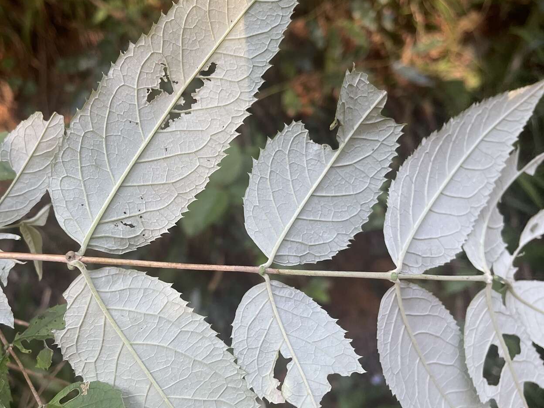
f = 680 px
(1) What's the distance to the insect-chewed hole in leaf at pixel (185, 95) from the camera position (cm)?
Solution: 22 cm
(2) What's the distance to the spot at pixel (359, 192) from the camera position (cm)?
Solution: 22 cm
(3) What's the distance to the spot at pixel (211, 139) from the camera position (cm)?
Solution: 21 cm
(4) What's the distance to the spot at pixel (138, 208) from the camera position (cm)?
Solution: 22 cm
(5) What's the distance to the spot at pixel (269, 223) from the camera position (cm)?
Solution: 22 cm
